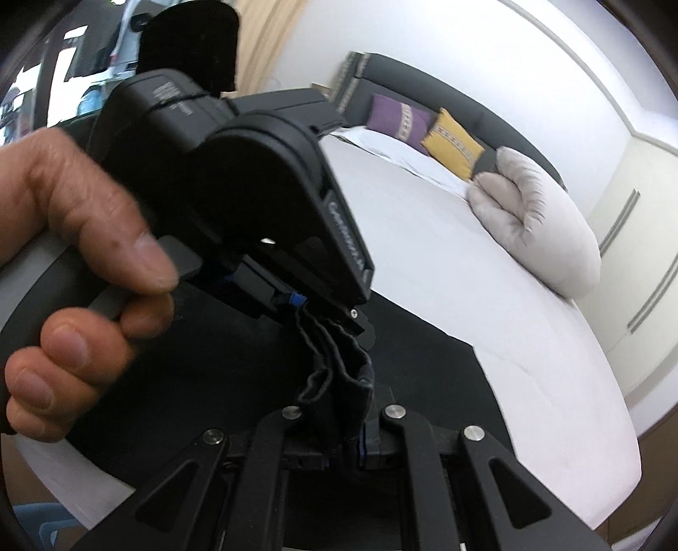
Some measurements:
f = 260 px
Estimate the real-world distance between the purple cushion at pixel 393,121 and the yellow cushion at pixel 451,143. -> Around 39.8 centimeters
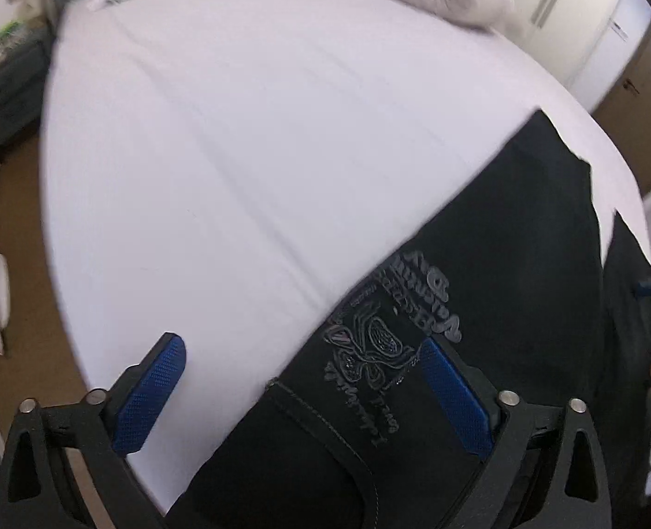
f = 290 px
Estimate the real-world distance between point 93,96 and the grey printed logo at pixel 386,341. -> Around 38.0 centimeters
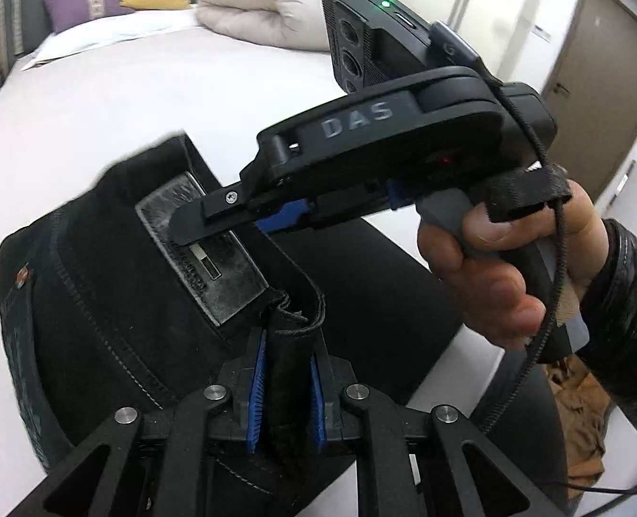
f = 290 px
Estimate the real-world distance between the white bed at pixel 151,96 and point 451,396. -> Around 60.0 centimeters
